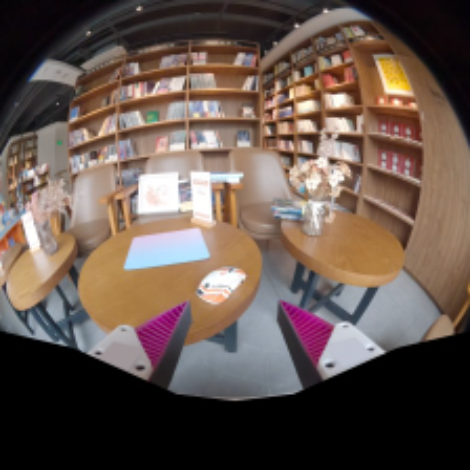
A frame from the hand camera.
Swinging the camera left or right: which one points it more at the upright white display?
left

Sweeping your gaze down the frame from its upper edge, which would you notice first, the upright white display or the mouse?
the upright white display

